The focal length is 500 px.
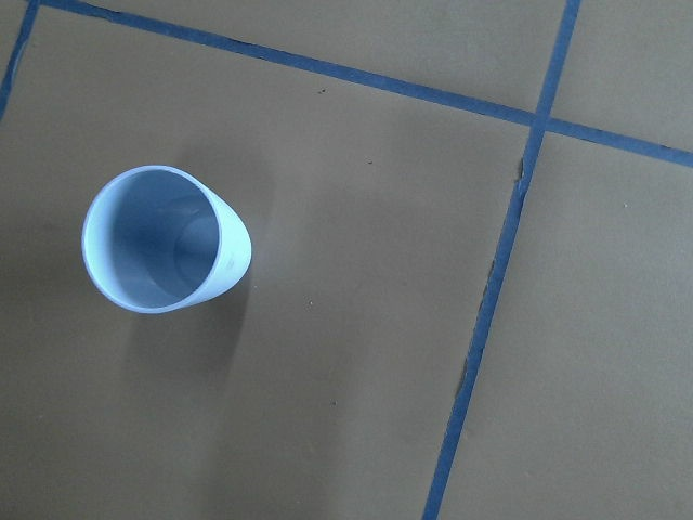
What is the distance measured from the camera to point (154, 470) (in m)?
0.365

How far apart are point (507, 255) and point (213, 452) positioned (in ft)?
0.834

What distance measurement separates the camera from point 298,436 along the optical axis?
0.359 m

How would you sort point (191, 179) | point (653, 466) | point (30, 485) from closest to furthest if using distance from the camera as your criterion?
point (191, 179) < point (653, 466) < point (30, 485)

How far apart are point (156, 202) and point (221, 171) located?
2.69 inches

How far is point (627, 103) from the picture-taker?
0.354 meters

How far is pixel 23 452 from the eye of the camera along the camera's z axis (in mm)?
373

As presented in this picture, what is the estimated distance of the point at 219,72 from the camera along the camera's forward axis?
0.377 meters

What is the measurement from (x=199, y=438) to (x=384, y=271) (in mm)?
181

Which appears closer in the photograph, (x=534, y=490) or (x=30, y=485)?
(x=534, y=490)

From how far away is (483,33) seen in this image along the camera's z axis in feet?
1.195

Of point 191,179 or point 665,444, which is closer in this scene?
point 191,179

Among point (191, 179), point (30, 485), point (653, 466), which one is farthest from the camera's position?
point (30, 485)

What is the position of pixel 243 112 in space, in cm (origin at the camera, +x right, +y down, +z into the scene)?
(-7.8, -10.9, 37.4)

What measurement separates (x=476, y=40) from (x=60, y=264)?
1.155ft

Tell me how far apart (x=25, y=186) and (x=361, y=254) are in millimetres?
263

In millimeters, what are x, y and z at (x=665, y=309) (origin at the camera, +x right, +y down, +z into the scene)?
(220, 35, 346)

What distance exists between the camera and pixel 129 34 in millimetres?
383

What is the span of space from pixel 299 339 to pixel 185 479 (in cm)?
13.1

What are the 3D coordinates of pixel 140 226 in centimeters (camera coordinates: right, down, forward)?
(-13.2, -2.0, 31.9)

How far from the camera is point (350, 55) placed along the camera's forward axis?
370mm

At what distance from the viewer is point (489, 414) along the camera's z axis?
35.1 cm
